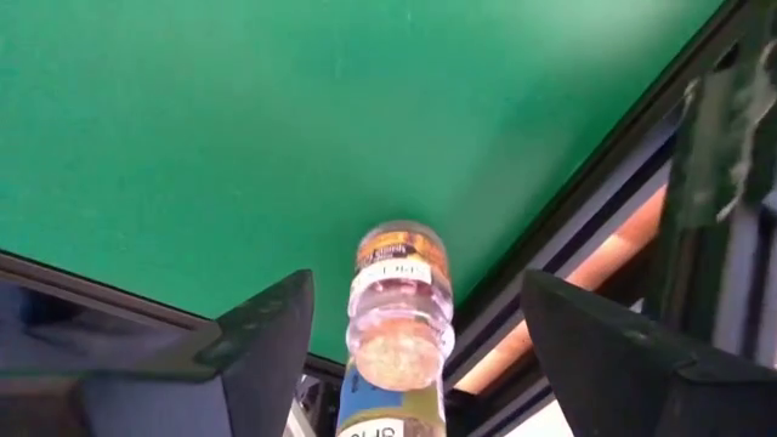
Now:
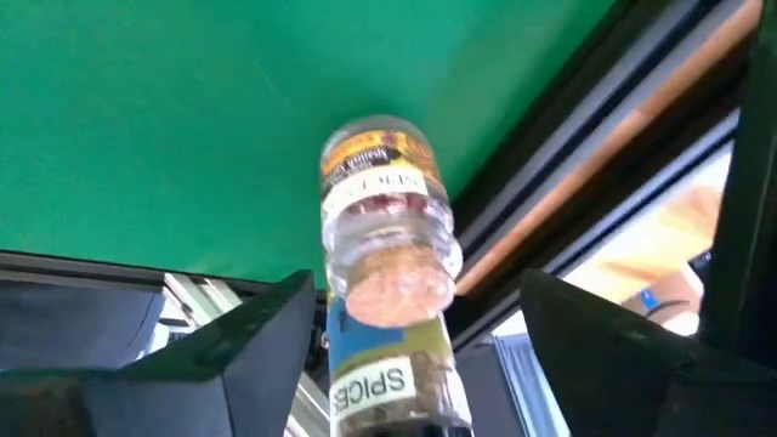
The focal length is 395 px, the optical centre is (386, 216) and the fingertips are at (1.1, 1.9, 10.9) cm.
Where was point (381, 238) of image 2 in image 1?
[389, 311]
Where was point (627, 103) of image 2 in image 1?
[607, 227]
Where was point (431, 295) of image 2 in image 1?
[424, 363]
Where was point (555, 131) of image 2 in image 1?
[546, 245]
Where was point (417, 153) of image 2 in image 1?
[429, 252]
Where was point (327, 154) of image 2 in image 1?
[362, 246]
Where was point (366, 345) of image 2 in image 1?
[369, 405]
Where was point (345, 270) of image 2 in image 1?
[359, 333]
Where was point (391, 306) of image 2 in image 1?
[391, 368]
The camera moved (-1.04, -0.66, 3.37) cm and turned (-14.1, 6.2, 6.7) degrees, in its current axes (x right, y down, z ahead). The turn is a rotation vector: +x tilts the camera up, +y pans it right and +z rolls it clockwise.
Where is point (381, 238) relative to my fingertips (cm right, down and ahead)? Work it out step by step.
Same point in image 1: (389, 311)
Lens distortion: small
Without the rotation = (389, 311) rotated by (14.1, -6.2, -6.7) degrees = (352, 214)
Shift in x = 352 - 381 = -29 px
Pixels from centre = 352 - 386 = -34 px
Depth = (focal length × move right - pixels from centre × move ahead) / shift = (395 × (-1.04) - (-34) × 3.37) / (-29) = (-410.8 - (-114.58)) / (-29) = -296.22 / (-29) = 10.2 cm
Right of the camera = (x - centre x) × depth / focal length = (381 - 386) × 10.2 / 395 = -0.1 cm
Down from the camera = (y - centre y) × depth / focal length = (238 - 216) × 10.2 / 395 = 0.6 cm
Offset = (right, down, depth) - fingertips = (-0.1, 0.6, 10.2) - (1.1, 1.9, 10.9) = (-1.2, -1.3, -0.7) cm
If I closed now, would that point be between the fingertips? maybe
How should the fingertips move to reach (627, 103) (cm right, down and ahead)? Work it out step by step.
Same point in image 1: (607, 227)
Lens distortion: small
Without the rotation = (607, 227) rotated by (14.1, -6.2, -6.7) degrees = (554, 107)
Shift in x = 554 - 627 = -73 px
Pixels from centre = 554 - 386 = 168 px
Depth = (focal length × move right - pixels from centre × move ahead) / shift = (395 × (-1.04) - 168 × 3.37) / (-73) = (-410.8 - 566.16) / (-73) = -976.96 / (-73) = 13.4 cm
Right of the camera = (x - centre x) × depth / focal length = (627 - 386) × 13.4 / 395 = 8.2 cm
Down from the camera = (y - centre y) × depth / focal length = (103 - 216) × 13.4 / 395 = -3.8 cm
Offset = (right, down, depth) - fingertips = (8.2, -3.8, 13.4) - (1.1, 1.9, 10.9) = (7.1, -5.7, 2.5) cm
If I closed now, would that point be between the fingertips? no
